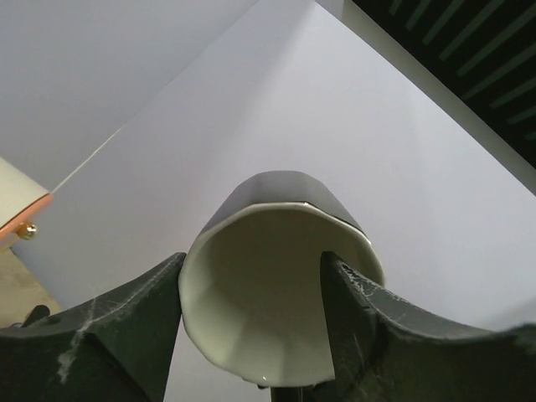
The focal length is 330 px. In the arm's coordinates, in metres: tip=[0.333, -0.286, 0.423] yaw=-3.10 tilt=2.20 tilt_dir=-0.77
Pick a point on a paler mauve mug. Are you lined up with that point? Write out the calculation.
Paler mauve mug: pixel (254, 318)
Spot straight below the gripper: (208, 307)
Gap right in the image ~ 0.021 m
Gap up in the image ~ 0.018 m (measured parallel to the ground, though from here the point appears below the landing spot)
Image right, in the arm's axes = (cos(yaw), sin(yaw)) = (cos(-3.10), sin(-3.10)) = (-0.999, -0.042)
Image up, in the arm's axes = (-sin(yaw), cos(yaw)) = (0.042, -0.999)
Move = gap right * image right + gap up * image up = 0.021 * (-0.999, -0.042) + 0.018 * (0.042, -0.999) = (-0.020, -0.019) m
Target = tip + move = (0.333, -0.286) + (-0.020, -0.019) = (0.313, -0.305) m
Length of the move = sqrt((-0.020)**2 + (-0.019)**2) = 0.028 m
Lined up (within 0.02 m)? 0.028 >= 0.02, so no
